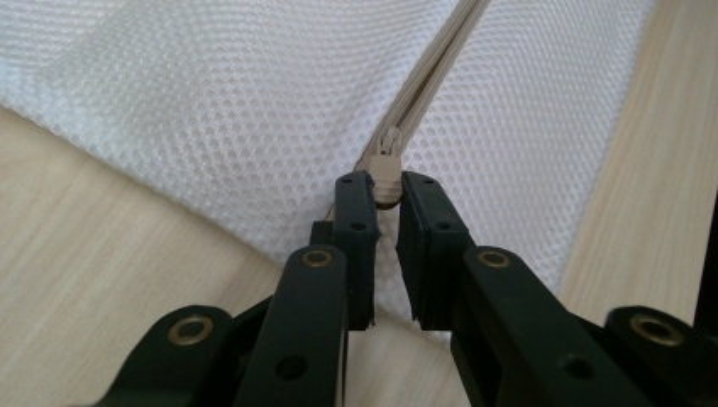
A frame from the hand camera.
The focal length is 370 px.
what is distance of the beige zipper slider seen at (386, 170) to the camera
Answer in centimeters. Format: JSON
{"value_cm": 11.1}
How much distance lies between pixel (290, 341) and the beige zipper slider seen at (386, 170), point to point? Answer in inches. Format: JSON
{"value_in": 2.6}
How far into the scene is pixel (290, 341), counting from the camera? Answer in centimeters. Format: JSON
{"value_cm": 5.4}
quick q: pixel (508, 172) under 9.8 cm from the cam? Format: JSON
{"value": false}
